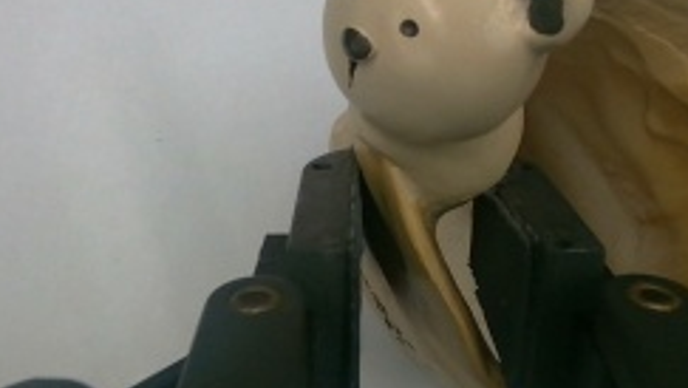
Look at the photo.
Input: How far is it from the spot at pixel (x=77, y=363) over to the spot at pixel (x=332, y=349) (m)?
Output: 0.109 metres.
Input: depth check: the spot at pixel (x=324, y=123) beyond the spot at pixel (x=460, y=327)? Answer yes or no.
Output: Yes.
Input: From the camera, how far is the spot at pixel (x=103, y=154) (m)?
Output: 0.172 metres.
Input: What's the depth of the spot at pixel (x=77, y=363) in this frame (m)?
Output: 0.158 metres.
Input: I want to know how far the spot at pixel (x=332, y=349) is from the camera. (in m)
Output: 0.075 metres.
